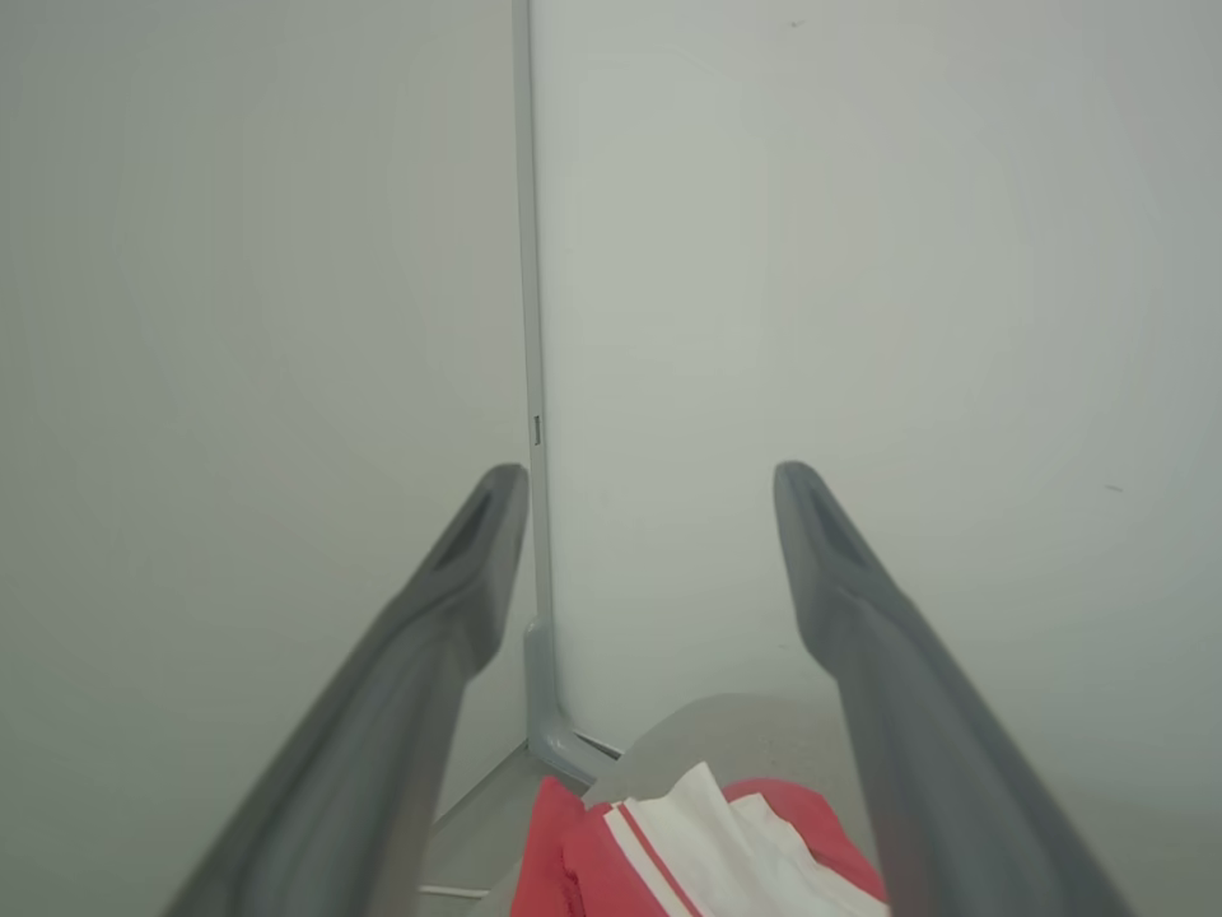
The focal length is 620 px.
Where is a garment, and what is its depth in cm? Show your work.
Position in the image: (705, 851)
Endpoints: (527, 840), (848, 840)
Apparent span = 848 − 527 = 321 px
Real span ≈ 15.9 cm
Depth = focal length × real span / apparent span = 620 × 15.9 / 321 = 30.7 cm
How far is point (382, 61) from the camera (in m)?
0.563
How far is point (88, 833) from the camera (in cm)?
43.4
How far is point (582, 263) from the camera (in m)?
0.737
